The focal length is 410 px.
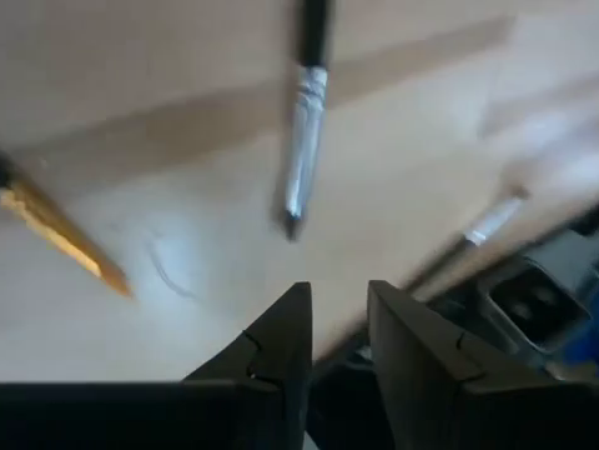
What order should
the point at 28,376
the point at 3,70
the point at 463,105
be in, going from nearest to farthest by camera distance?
the point at 3,70
the point at 28,376
the point at 463,105

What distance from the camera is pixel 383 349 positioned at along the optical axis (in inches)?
3.52

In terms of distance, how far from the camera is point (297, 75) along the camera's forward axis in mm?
94

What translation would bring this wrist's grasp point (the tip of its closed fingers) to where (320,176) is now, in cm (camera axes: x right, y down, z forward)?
(-0.6, -3.4, 1.0)

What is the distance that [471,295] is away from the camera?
0.218 meters

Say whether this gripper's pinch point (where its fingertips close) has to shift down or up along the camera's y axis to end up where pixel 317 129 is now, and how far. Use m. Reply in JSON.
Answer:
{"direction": "up", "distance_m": 0.045}

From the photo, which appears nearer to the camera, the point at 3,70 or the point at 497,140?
the point at 3,70

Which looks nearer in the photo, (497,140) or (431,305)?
(497,140)

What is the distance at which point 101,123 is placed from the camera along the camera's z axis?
3.12 inches

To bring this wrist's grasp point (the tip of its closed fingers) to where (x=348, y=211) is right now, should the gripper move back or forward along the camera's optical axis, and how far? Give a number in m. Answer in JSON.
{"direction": "forward", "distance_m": 0.027}

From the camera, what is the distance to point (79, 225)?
0.297 ft

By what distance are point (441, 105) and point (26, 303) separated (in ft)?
0.413

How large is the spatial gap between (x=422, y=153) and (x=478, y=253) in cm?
10.4

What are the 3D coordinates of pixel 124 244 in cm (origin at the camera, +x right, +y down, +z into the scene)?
(-4.3, 0.5, 10.0)

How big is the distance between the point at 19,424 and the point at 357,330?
0.174 meters

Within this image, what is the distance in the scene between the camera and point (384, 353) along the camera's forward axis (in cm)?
8.8

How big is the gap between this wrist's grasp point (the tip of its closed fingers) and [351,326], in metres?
0.090

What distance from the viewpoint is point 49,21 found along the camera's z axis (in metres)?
0.066

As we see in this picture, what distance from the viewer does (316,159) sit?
0.114m

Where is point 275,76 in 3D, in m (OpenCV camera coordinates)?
(-0.005, -0.033, 0.092)

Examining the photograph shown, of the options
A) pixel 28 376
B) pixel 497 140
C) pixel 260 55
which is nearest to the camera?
pixel 260 55

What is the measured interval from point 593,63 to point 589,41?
0.55 inches

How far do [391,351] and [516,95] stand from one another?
4.35 inches

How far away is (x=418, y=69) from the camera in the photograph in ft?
0.366

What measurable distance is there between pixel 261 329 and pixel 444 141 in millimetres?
98

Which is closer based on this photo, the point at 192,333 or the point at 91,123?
the point at 91,123

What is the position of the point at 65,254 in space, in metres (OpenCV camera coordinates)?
(-0.054, 0.007, 0.093)
